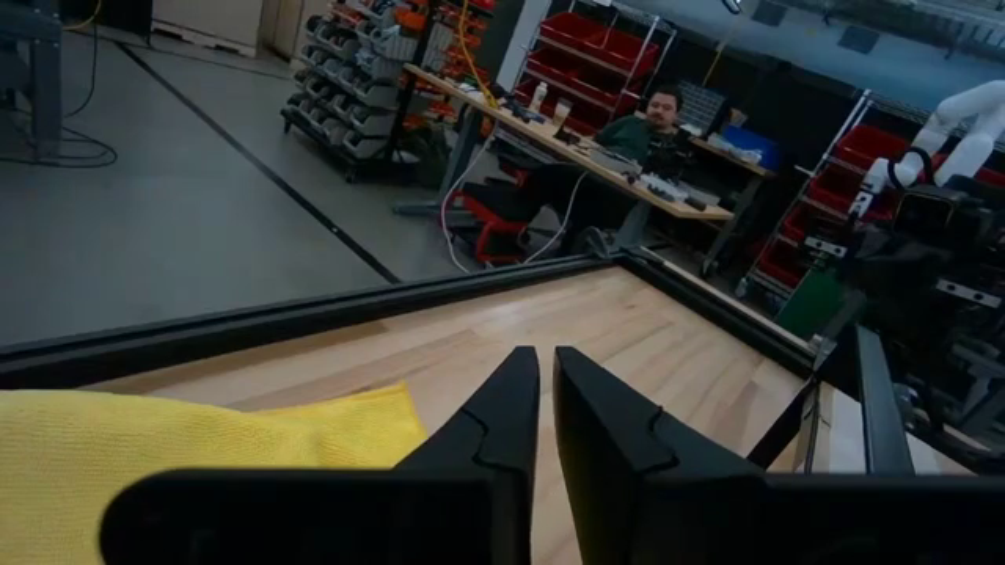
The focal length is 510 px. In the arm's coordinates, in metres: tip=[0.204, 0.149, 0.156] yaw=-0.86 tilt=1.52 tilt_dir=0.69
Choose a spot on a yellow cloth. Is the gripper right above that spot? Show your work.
Yellow cloth: at (85, 440)
Going straight down, the gripper lands: below the picture
Gap right in the picture ≈ -0.142 m
Gap up in the picture ≈ 0.072 m
Picture right, in the arm's axes = (cos(yaw), sin(yaw)) = (cos(-0.86), sin(-0.86)) = (0.652, -0.758)
Picture up, in the arm's axes = (-sin(yaw), cos(yaw)) = (0.758, 0.652)
Move = gap right × picture right + gap up × picture up = -0.142 × (0.652, -0.758) + 0.072 × (0.758, 0.652) = (-0.038, 0.155) m
New position = tip + move = (0.204, 0.149) + (-0.038, 0.155) = (0.166, 0.304) m
Distance to move = √((-0.038)² + 0.155²) = 0.160 m
Lined up (within 0.02 m)? 0.160 ≥ 0.02, so no
